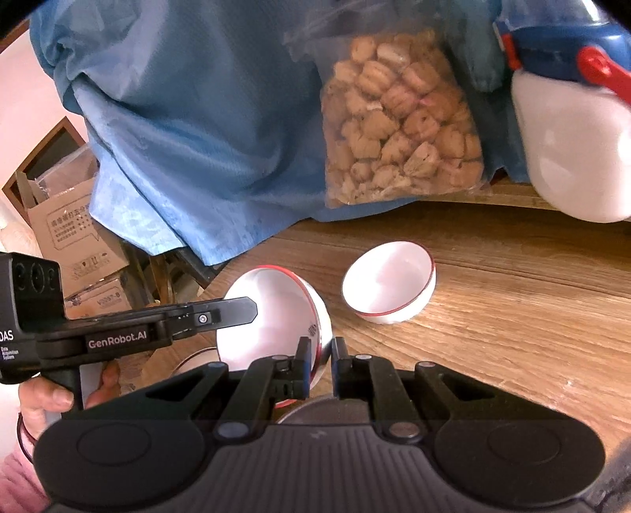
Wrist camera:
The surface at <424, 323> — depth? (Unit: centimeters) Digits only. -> 24
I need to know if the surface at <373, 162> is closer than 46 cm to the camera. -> yep
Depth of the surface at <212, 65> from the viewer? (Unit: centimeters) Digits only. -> 27
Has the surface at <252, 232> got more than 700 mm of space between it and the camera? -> nope
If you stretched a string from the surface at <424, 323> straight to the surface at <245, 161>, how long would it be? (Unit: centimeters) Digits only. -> 36
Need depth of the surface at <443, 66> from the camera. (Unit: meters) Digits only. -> 0.18
